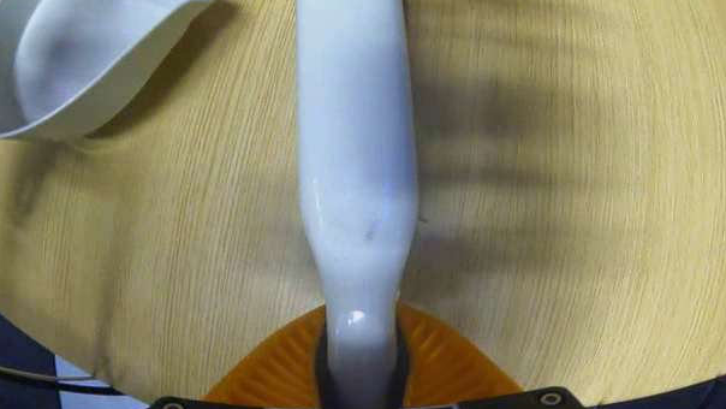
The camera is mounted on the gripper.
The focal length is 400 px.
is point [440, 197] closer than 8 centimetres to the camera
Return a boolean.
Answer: false
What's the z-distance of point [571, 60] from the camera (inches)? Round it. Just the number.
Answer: 7
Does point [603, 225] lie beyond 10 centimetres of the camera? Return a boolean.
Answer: true
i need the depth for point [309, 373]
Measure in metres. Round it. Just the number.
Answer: 0.10
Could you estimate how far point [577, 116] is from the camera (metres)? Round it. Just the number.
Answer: 0.18
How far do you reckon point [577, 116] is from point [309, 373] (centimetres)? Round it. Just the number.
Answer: 18
